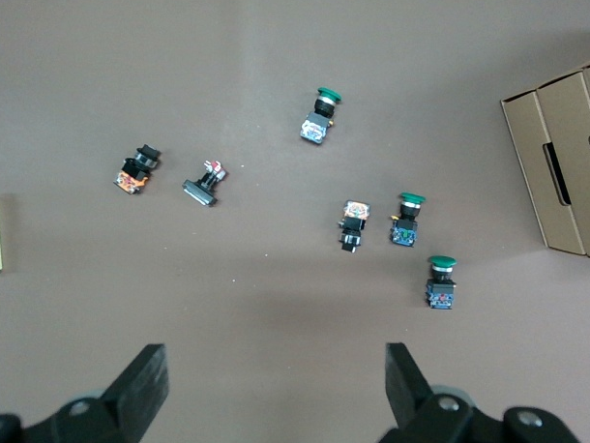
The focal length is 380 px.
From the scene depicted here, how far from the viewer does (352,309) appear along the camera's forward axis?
59.6 cm

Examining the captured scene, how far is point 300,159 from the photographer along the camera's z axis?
0.578 meters

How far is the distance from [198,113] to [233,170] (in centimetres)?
10.3

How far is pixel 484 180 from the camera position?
566 millimetres

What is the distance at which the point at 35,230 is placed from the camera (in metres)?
0.610

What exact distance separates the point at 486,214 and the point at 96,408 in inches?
23.05

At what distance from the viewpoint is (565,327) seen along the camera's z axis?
58.2 cm

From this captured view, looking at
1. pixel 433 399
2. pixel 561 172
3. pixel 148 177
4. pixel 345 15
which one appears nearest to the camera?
pixel 433 399

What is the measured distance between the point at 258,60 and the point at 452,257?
1.398ft

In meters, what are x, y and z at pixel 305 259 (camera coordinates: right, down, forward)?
(0.016, 0.060, 0.593)

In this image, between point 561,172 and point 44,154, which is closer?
point 561,172

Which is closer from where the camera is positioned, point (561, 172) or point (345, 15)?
point (561, 172)

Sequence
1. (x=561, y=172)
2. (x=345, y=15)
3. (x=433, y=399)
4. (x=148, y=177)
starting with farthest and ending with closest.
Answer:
(x=148, y=177) > (x=345, y=15) > (x=561, y=172) > (x=433, y=399)

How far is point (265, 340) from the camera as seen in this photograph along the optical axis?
609mm

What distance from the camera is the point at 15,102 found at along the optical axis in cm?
59.2

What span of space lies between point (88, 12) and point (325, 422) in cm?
75.2

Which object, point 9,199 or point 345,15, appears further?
point 9,199

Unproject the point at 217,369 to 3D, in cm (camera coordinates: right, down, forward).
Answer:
(-12.8, 24.5, 61.8)

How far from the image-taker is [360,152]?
22.53 inches

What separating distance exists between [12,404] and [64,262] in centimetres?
26.9

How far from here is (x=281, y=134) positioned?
22.67 inches

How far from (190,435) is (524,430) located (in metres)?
0.668

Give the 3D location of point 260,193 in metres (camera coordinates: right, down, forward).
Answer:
(-0.053, -0.043, 0.586)
